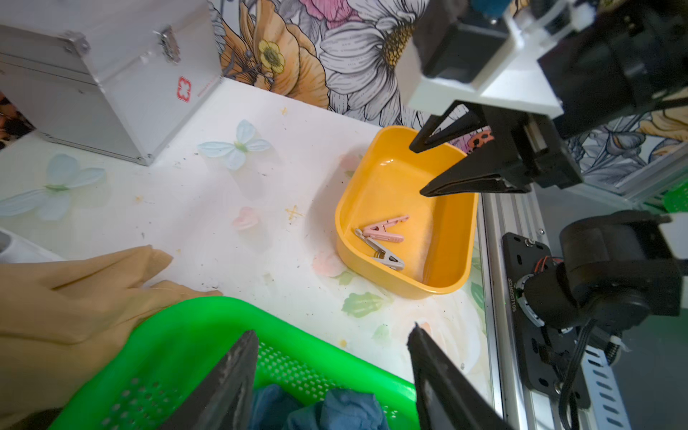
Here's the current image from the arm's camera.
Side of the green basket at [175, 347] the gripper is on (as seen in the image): right
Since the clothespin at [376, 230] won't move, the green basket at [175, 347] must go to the right in the image to meet it.
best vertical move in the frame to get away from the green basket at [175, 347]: up
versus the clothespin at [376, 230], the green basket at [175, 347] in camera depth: closer
